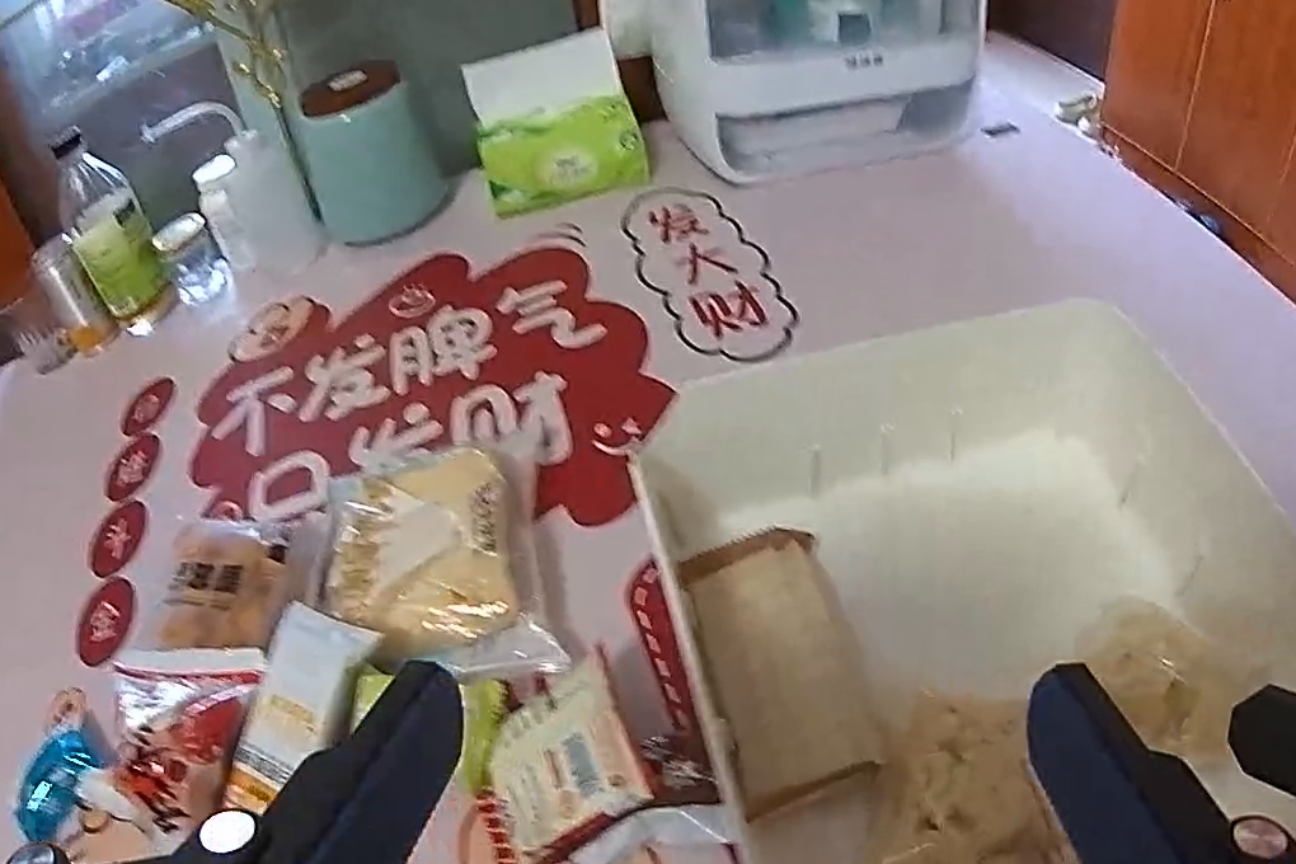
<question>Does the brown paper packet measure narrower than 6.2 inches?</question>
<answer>Yes.</answer>
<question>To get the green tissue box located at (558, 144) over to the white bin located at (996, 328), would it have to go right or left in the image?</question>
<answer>Right.</answer>
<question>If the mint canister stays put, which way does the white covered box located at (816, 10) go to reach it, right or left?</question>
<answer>Left.</answer>
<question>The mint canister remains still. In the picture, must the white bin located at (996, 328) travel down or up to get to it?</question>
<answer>Up.</answer>
